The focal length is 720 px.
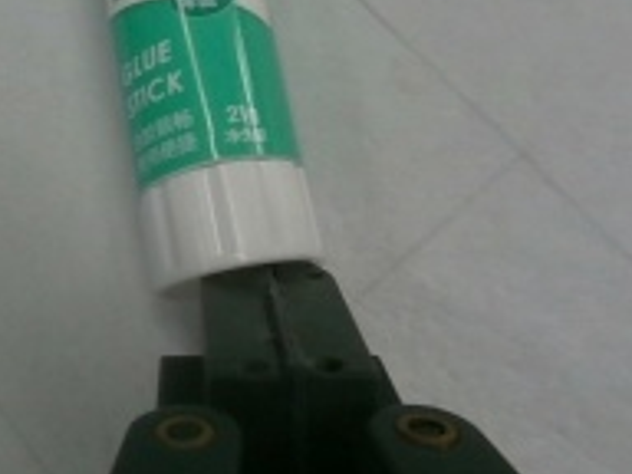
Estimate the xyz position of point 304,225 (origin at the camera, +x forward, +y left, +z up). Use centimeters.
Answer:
(9.8, 0.2, 0.1)

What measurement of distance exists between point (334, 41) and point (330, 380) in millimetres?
70

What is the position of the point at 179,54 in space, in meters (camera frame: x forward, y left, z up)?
(0.107, 0.021, 0.027)

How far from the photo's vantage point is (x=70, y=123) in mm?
122

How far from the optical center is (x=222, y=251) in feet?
0.304

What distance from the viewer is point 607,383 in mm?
116

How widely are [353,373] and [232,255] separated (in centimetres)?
2.4

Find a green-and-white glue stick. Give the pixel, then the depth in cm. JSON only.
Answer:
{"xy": [202, 80], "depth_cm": 10.7}

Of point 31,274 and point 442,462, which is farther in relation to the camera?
point 31,274

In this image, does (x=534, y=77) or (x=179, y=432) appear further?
(x=534, y=77)

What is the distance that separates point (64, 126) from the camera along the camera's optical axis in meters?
0.122

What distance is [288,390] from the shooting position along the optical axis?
0.248 ft

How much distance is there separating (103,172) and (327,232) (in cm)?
4.0

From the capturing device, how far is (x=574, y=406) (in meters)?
0.115

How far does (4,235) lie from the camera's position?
11.8 centimetres

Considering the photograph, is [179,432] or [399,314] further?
[399,314]

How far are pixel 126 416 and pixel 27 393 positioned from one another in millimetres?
17

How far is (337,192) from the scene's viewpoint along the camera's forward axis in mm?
121
